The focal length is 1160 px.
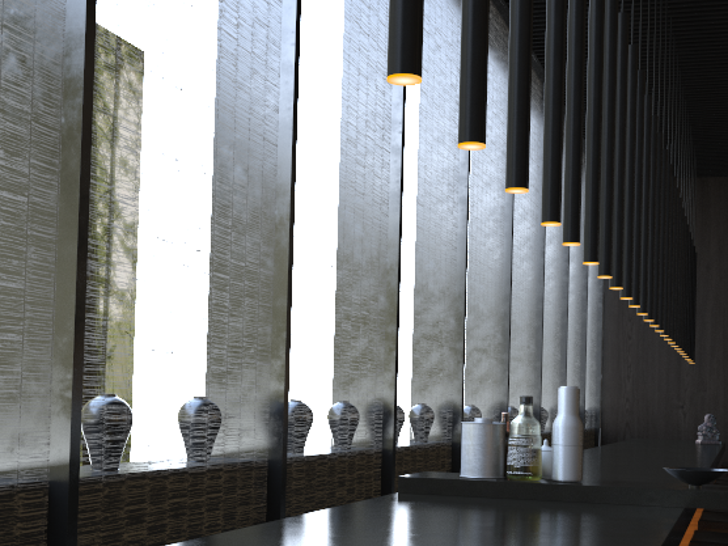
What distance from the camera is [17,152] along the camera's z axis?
10.6 feet

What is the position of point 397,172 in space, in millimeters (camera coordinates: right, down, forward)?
(175, -518, 6073)

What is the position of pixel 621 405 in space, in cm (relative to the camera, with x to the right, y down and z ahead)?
(323, 166, 1438)

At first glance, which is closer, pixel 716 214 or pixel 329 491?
pixel 329 491

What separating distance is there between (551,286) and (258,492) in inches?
278

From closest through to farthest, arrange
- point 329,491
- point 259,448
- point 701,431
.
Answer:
point 259,448 < point 329,491 < point 701,431

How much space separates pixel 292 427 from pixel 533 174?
5926 mm

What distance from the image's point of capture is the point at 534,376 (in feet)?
33.5

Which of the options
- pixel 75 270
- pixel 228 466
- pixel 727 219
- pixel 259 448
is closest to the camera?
pixel 75 270

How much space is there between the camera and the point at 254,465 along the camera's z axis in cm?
439

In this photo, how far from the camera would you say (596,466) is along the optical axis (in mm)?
6468

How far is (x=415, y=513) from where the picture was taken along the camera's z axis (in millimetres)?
3389

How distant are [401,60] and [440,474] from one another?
8.61 feet

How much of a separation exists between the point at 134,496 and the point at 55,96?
1215 mm

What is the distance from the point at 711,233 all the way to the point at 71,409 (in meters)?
12.3

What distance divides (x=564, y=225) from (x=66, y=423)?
5.80ft

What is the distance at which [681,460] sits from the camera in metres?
7.66

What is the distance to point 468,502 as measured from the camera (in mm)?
3855

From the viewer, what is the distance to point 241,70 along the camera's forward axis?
4739 mm

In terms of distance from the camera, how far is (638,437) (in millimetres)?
14257

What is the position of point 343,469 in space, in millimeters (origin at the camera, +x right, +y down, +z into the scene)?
(-95, 917, 5362)

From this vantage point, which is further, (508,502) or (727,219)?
(727,219)

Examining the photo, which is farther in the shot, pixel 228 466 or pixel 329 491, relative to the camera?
pixel 329 491
